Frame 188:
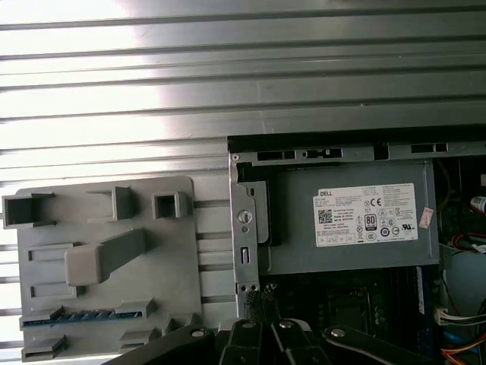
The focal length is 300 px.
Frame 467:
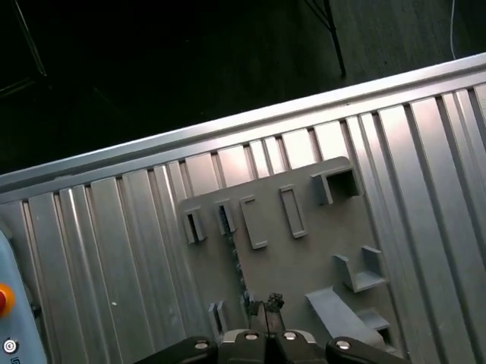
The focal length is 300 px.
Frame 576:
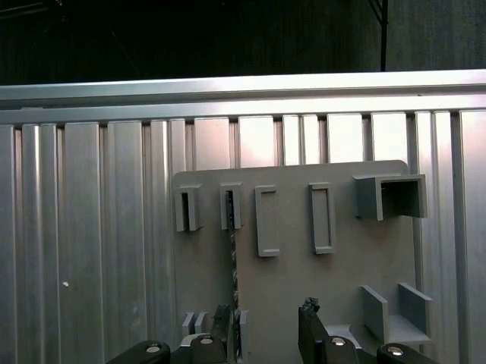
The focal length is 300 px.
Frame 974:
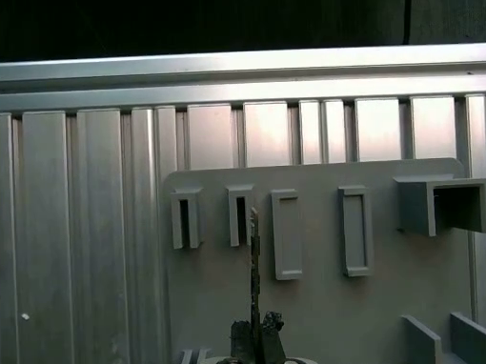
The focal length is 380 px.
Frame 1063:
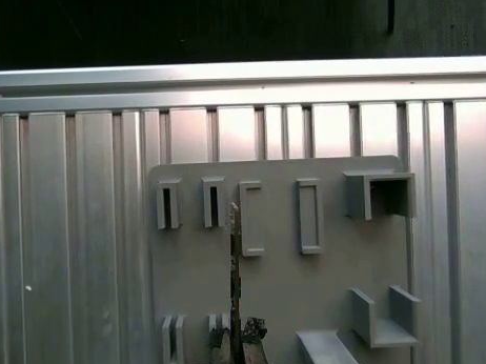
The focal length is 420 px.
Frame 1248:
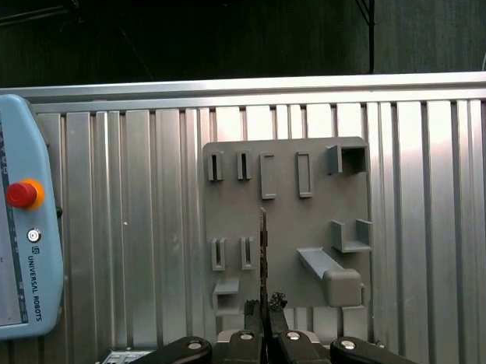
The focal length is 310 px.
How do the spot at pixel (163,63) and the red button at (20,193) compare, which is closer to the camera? the red button at (20,193)
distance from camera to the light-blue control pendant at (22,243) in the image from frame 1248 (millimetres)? 363 mm
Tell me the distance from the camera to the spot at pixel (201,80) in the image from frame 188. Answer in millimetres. 382 mm
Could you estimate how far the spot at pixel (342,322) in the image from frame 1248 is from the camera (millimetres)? 400 mm
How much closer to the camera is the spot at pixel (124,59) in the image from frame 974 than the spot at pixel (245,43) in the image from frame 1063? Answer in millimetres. 889 mm
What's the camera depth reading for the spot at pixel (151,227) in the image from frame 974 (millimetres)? 263 mm
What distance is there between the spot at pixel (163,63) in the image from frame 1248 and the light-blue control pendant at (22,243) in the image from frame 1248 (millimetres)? 1017 mm
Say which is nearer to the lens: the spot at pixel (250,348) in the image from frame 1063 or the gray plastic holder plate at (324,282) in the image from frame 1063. the spot at pixel (250,348) in the image from frame 1063
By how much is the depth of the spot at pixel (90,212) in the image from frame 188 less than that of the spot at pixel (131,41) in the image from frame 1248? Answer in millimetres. 859 mm
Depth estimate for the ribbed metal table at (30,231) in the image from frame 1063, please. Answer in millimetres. 334 mm
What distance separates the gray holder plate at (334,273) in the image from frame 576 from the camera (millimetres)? 262 mm
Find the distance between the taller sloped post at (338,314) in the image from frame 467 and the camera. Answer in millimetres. 267 mm
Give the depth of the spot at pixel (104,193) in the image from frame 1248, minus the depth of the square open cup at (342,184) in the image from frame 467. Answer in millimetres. 53 mm
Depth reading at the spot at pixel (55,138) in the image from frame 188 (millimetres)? 377 mm
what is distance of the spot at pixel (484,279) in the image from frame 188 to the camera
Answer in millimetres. 369 mm
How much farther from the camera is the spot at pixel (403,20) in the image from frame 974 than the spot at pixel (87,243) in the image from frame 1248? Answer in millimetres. 688 mm
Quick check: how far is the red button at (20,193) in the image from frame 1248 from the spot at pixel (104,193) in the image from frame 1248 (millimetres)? 91 mm
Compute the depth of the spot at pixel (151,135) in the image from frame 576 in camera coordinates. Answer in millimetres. 270 mm
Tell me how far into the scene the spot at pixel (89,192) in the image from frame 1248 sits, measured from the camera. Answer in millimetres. 402 mm
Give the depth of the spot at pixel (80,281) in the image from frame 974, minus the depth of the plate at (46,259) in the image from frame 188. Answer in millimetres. -97 mm
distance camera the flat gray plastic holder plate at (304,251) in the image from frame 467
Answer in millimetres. 346 mm
